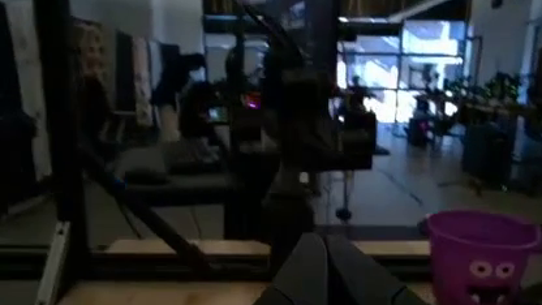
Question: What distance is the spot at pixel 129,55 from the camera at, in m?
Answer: 5.18

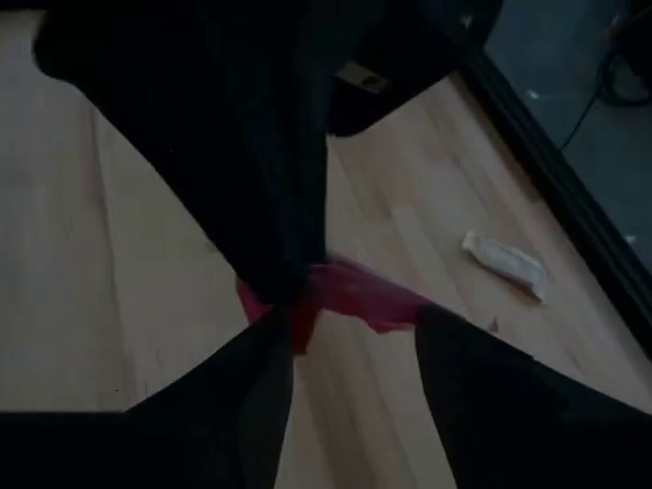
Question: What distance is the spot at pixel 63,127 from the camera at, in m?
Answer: 0.39

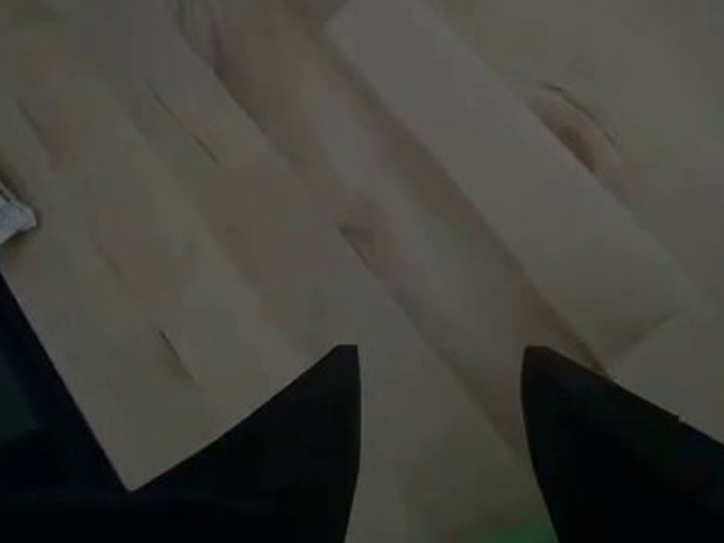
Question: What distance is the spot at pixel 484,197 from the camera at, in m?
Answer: 0.24

